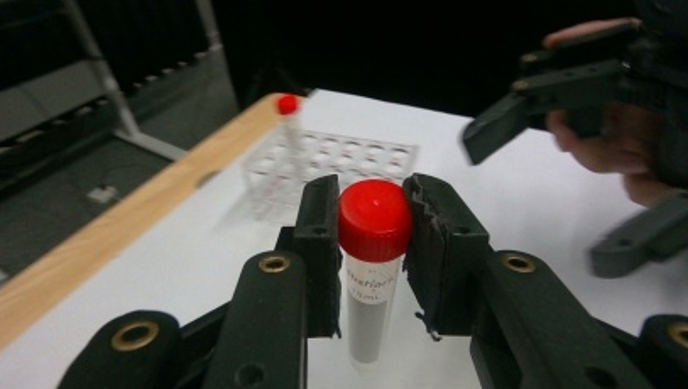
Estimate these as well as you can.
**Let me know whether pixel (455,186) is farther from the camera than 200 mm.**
Yep

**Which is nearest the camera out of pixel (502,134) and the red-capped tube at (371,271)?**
The red-capped tube at (371,271)

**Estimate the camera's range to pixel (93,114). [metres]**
Around 1.918 m

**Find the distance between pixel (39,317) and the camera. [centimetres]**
Around 34.0 cm

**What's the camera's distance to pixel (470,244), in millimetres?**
Around 73 mm

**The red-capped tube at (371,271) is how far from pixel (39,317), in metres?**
Around 0.395 m

